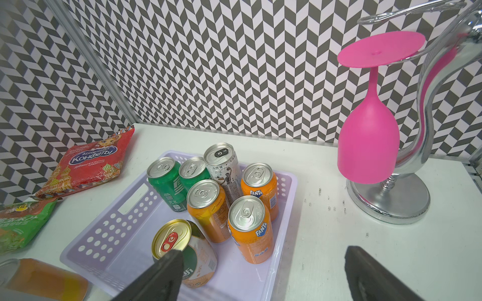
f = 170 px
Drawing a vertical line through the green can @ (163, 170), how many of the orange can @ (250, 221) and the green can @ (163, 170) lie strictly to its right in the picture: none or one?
one

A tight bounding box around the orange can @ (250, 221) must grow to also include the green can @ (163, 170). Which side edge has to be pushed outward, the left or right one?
left

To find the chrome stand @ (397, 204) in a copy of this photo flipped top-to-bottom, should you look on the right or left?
right

